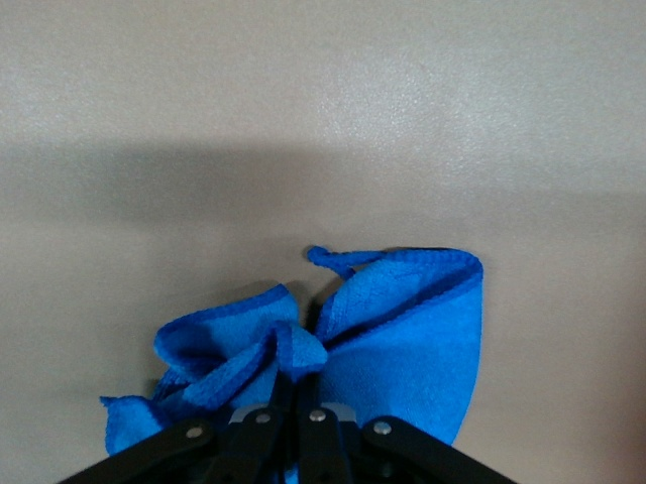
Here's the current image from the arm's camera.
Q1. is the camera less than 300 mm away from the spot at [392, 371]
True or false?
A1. True.

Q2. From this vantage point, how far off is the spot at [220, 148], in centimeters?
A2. 15.5 cm.

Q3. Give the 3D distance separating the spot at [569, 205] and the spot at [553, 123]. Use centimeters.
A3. 3.5 cm.

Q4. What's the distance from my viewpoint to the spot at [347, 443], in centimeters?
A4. 11.0 cm.

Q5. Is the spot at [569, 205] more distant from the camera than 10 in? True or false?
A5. False.

